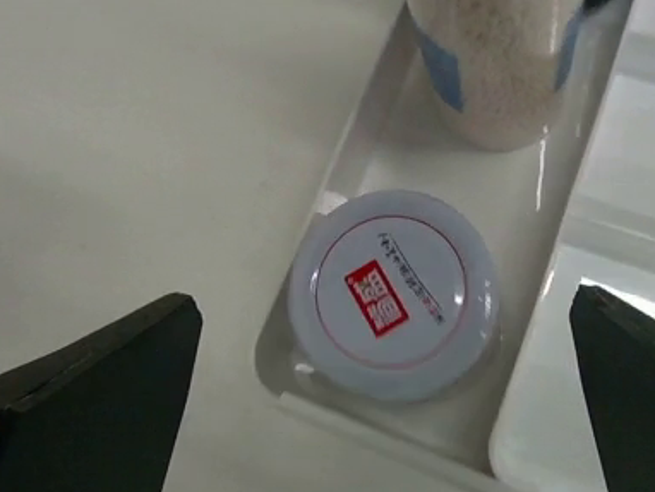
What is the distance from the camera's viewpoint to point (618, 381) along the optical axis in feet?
0.373

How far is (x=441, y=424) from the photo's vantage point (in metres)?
0.275

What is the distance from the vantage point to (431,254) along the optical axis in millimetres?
196

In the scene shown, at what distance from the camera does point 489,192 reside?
0.952 feet

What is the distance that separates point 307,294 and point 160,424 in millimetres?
78

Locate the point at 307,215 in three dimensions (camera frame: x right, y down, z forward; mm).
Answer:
(-8, -14, 310)

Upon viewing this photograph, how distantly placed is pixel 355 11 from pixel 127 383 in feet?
0.840

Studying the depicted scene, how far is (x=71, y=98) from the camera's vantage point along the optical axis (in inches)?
14.08

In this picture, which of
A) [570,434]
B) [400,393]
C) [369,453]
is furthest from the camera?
[369,453]

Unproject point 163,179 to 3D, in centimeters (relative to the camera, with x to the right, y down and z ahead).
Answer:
(-7.8, -3.2, 33.4)

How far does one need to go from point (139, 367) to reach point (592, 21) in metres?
0.260

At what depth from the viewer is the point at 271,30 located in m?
0.337

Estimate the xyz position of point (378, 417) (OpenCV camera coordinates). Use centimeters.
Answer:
(2.1, 7.1, 28.3)

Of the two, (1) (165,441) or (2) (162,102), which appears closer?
(1) (165,441)

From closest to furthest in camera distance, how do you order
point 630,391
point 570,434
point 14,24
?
point 630,391, point 570,434, point 14,24

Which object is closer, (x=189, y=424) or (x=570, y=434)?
(x=570, y=434)

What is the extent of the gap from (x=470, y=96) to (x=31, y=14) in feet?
0.847

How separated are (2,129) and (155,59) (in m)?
0.088

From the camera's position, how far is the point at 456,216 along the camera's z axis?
0.197 metres

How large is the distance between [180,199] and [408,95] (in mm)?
119

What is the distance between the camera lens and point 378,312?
0.642 ft

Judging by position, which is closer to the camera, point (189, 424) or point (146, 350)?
point (146, 350)

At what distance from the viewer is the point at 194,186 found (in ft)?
1.080
